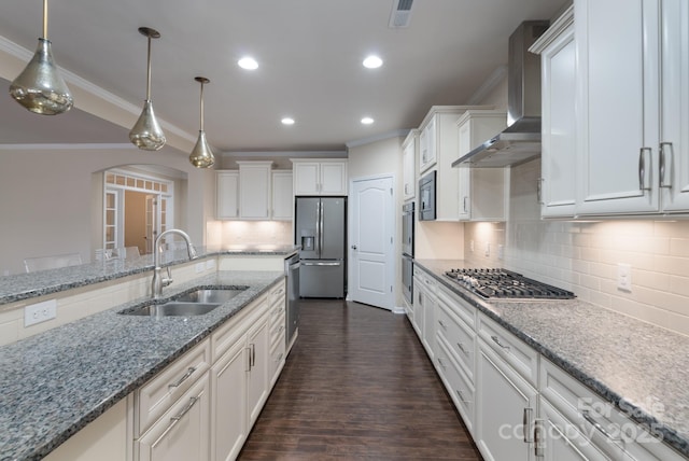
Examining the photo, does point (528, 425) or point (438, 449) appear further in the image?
point (438, 449)

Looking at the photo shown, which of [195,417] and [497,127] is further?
[497,127]

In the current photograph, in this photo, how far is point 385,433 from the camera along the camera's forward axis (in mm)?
2035

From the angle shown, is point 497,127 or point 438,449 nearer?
point 438,449

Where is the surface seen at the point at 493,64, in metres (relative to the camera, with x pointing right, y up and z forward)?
(1.28, 1.43, 2.73)

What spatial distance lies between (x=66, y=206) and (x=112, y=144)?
3.94 feet

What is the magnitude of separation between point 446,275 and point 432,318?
0.51m

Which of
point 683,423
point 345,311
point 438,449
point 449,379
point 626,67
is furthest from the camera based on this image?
point 345,311

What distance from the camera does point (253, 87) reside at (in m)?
3.26

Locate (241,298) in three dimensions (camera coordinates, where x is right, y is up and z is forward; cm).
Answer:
(-59, -39, 183)

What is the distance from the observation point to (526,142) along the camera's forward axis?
1808mm

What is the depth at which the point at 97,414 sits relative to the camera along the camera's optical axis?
74 cm

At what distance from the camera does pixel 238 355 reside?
5.61 ft

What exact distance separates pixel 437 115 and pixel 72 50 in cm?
313

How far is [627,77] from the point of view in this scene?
1068 millimetres

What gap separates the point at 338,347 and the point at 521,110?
2711 millimetres

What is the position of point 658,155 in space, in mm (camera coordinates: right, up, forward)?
(943, 225, 958)

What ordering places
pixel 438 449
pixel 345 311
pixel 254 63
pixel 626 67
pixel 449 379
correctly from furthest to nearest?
pixel 345 311 → pixel 254 63 → pixel 449 379 → pixel 438 449 → pixel 626 67

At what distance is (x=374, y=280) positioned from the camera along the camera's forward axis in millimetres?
5055

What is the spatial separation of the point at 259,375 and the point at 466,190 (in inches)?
85.6

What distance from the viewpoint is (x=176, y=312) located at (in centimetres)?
188

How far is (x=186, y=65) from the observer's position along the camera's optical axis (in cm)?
280

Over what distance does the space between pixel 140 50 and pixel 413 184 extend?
3.00m
